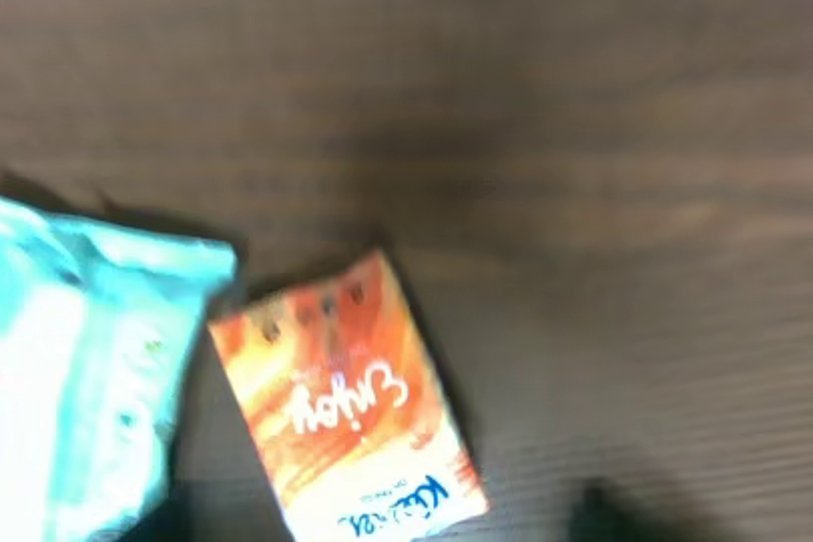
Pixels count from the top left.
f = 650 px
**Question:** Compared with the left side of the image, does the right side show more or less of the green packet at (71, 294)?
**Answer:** less

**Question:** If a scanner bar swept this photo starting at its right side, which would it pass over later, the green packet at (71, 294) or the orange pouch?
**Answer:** the green packet

